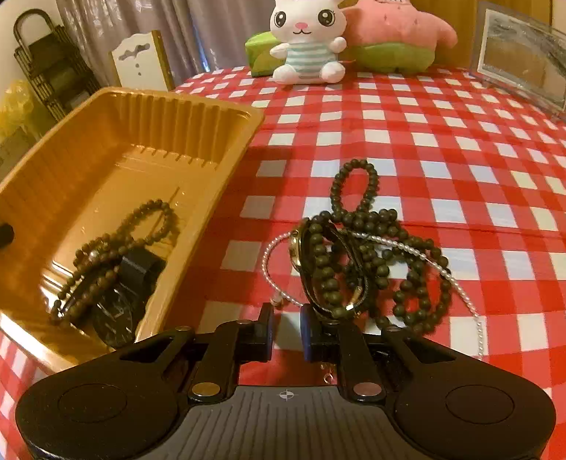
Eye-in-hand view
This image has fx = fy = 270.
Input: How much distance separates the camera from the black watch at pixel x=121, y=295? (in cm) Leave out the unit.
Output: 16.0
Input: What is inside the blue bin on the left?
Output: The bin on the left is orange-yellow, not blue, and it holds dark beads and a black item.
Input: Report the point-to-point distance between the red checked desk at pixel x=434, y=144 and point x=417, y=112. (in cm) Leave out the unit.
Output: 7.9
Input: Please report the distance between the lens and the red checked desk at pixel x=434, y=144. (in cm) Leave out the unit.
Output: 25.7
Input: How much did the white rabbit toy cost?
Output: The photo doesn't show what the rabbit toy cost, so I can't tell.
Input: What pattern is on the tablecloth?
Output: Red and white checks
